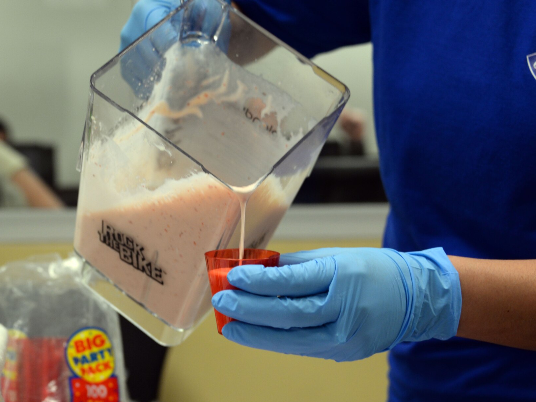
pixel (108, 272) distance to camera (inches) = 24.6
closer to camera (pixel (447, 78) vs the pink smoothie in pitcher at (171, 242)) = pink smoothie in pitcher at (171, 242)
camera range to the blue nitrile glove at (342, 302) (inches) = 22.1
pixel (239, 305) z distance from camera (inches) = 21.4
